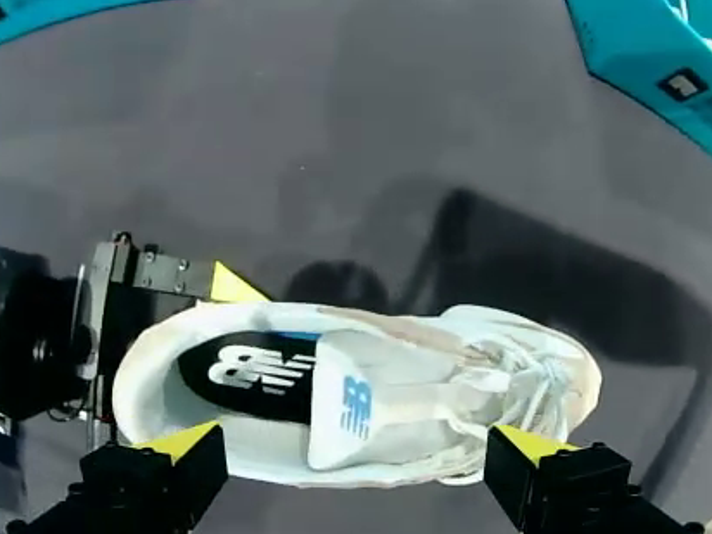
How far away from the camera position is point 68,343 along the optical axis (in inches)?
5.73

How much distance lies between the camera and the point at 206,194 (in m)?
0.232

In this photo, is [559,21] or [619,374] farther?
[559,21]

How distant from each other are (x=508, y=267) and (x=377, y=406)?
0.171 meters

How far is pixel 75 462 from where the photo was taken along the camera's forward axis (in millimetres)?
194

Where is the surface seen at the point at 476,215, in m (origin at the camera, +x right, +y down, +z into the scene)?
(0.089, -0.040, 0.260)

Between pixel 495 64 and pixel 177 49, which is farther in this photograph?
pixel 495 64

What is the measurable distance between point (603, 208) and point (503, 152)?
0.391 ft

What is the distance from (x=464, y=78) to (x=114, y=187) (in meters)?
0.290

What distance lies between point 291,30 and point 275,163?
12.7cm

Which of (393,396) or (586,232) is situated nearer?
(393,396)

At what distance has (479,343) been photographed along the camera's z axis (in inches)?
6.08

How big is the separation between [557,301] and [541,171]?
0.110 metres

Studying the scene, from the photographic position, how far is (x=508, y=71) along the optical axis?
28.0 cm

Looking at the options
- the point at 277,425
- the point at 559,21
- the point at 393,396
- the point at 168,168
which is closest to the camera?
the point at 393,396

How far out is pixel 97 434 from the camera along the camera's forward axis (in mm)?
148

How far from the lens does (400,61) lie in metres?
0.264

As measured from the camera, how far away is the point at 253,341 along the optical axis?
18.3 centimetres

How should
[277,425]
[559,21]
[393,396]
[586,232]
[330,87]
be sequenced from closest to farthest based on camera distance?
[393,396]
[277,425]
[330,87]
[586,232]
[559,21]

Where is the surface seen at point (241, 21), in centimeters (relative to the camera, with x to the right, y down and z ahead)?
(-9.7, -21.2, 24.8)

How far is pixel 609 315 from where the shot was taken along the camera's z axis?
274mm

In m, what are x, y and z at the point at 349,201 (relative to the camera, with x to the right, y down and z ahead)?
(-0.004, -0.045, 0.247)

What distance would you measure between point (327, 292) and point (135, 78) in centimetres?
24.0
